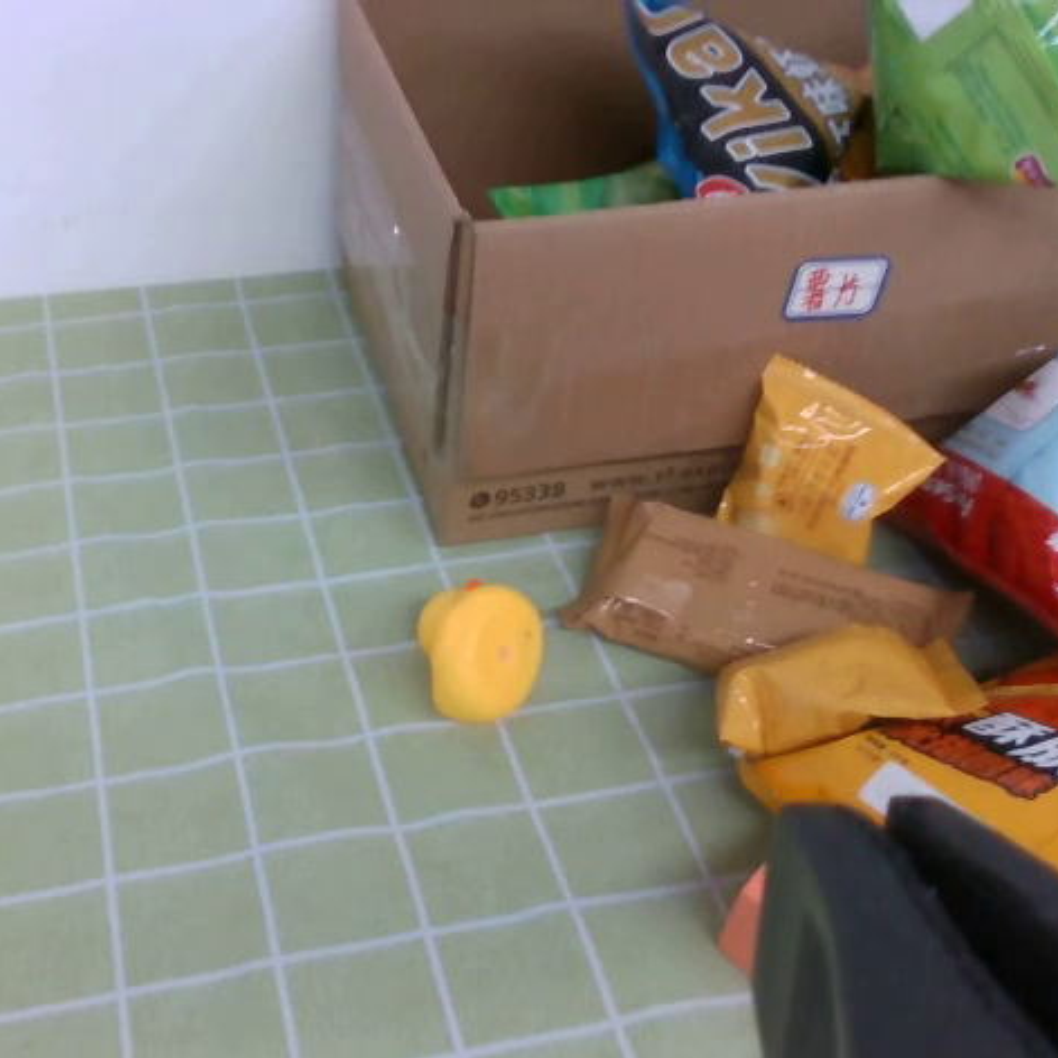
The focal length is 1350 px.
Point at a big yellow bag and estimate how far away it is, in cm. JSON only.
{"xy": [832, 460], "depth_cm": 50.9}
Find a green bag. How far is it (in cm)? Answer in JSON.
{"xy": [971, 72], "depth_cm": 47.0}
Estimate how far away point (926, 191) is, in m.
0.474
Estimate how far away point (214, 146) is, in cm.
64.9
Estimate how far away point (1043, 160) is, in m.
0.459
